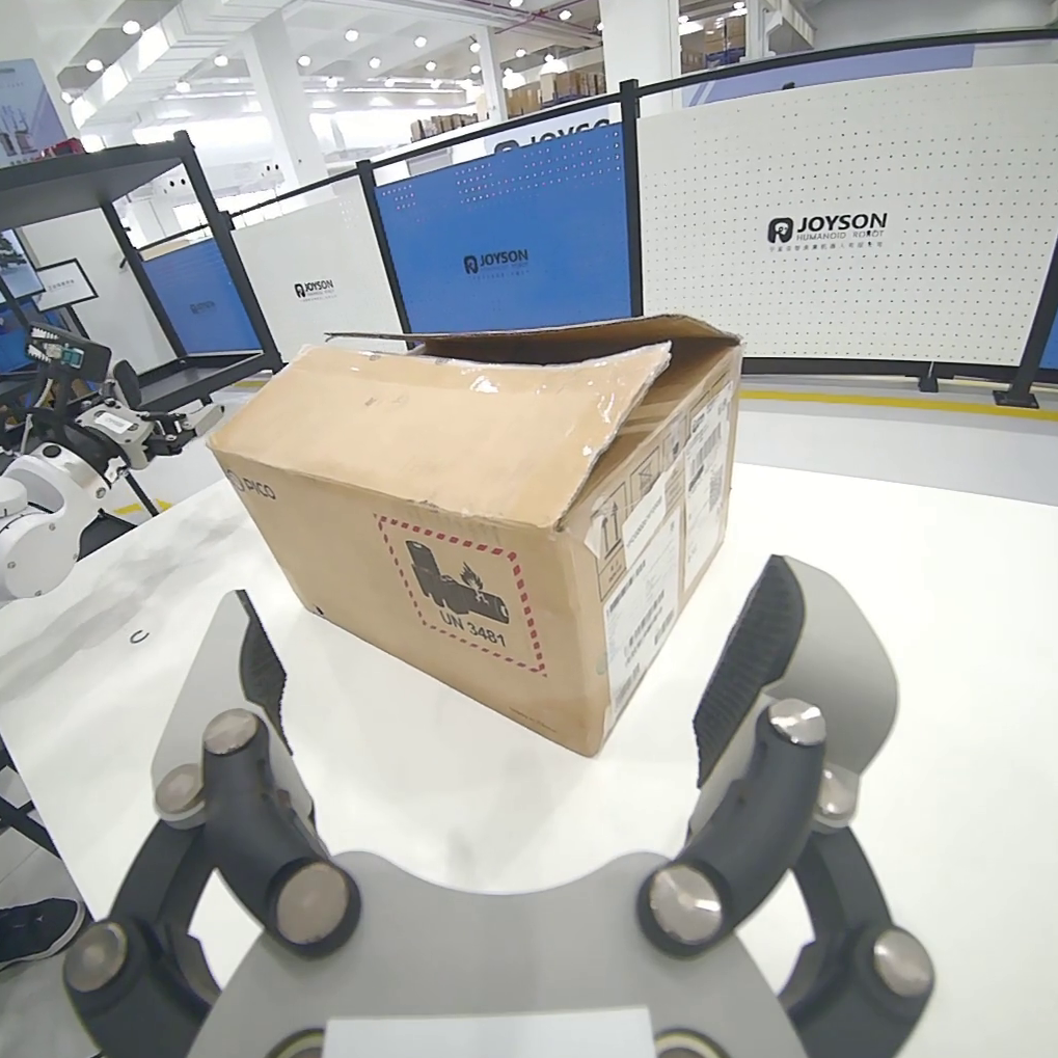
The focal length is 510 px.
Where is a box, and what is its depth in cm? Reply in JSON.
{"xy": [508, 511], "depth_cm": 20.9}
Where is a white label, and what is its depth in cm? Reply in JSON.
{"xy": [642, 606], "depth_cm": 29.9}
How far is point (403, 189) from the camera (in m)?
2.527
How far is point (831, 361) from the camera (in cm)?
213.2
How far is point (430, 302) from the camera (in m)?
2.885
